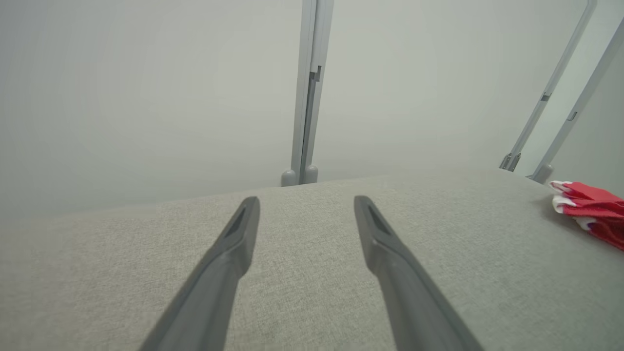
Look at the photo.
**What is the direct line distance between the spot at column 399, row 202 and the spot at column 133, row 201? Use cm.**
approx. 56.3 cm

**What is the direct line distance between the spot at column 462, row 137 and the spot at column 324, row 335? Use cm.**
approx. 93.8 cm

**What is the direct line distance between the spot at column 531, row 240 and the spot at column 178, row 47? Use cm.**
approx. 62.1 cm

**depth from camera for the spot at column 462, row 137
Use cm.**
approx. 87.2 cm

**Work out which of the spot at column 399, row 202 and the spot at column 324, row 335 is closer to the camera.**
the spot at column 324, row 335

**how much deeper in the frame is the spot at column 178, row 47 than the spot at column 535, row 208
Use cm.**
approx. 7.1 cm

